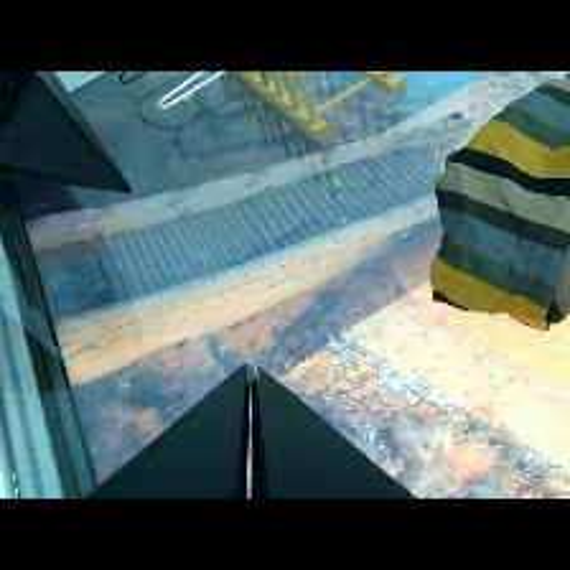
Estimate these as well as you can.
1. Guess how far the spot at (166, 293) is from the lens. Tell me briefly.
Roughly 58.6 cm from the viewpoint.
2. Need the closer of the spot at (75, 444) and the spot at (360, 138) to the camera. Answer in a sentence.
The spot at (75, 444) is closer to the camera.
3. How far is the spot at (44, 237) from me, looking through this camera? Answer in a sentence.
That's 70.4 cm.
